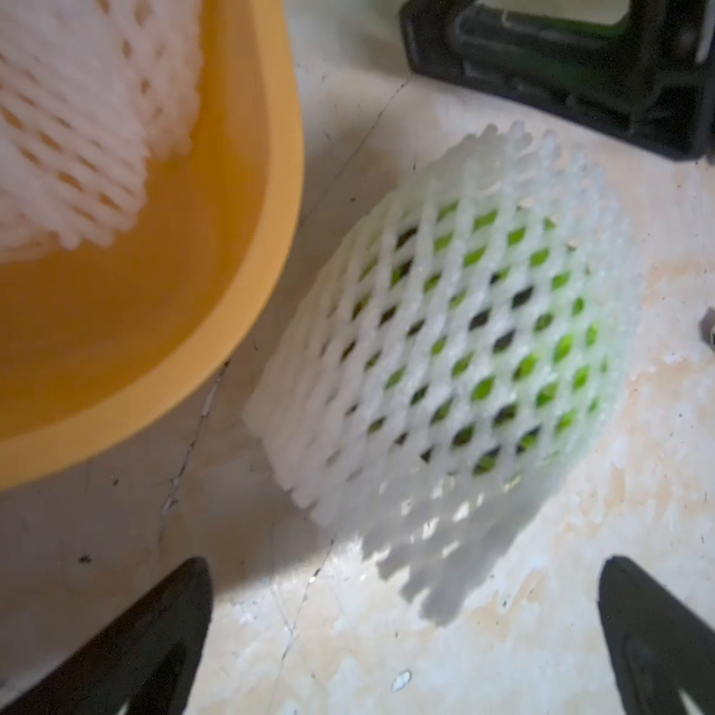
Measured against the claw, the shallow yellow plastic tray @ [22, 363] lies left.
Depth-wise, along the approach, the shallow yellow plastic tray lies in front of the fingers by 25 millimeters.
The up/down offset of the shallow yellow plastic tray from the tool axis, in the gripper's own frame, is 41 millimeters up.
